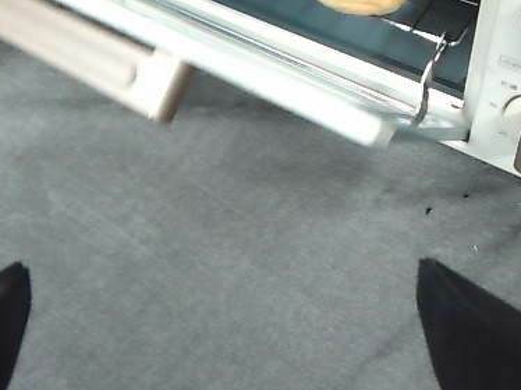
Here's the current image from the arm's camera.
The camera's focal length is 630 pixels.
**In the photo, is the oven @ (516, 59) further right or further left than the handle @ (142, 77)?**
right

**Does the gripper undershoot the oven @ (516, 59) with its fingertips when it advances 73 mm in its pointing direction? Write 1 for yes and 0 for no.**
1

